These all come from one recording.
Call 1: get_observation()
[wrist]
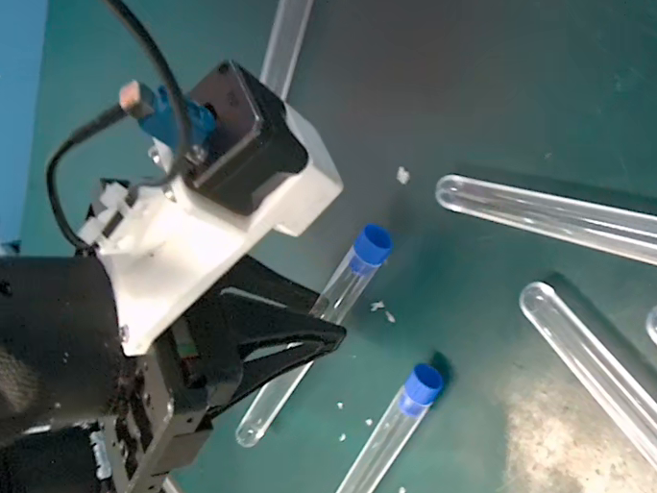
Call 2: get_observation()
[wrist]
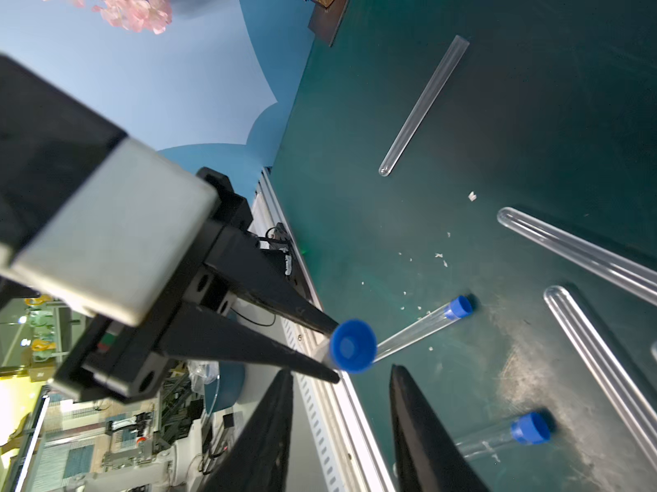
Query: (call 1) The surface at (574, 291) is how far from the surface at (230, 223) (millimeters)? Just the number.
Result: 125
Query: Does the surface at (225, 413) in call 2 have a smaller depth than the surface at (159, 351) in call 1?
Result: no
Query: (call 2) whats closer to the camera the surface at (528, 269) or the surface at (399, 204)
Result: surface at (528, 269)
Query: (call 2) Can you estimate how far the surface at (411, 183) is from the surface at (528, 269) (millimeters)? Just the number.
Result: 140
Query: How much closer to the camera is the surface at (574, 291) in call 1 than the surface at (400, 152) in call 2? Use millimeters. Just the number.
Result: 86
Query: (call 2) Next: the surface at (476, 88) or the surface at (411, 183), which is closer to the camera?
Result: surface at (476, 88)
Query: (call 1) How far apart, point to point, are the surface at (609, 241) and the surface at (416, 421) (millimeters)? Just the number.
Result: 124
